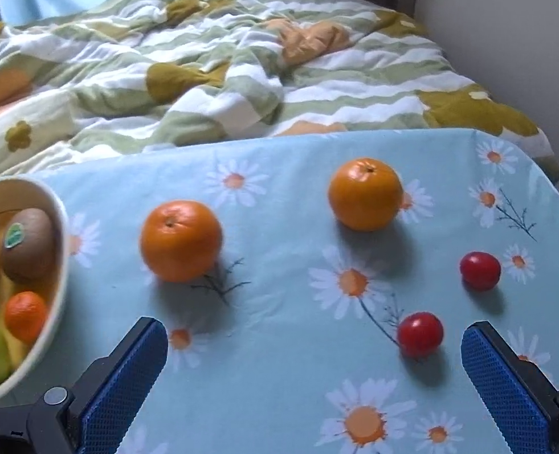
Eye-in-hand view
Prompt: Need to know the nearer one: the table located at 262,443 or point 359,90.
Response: table located at 262,443

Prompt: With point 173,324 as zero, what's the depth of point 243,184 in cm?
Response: 7.3

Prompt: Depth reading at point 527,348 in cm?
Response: 21.7

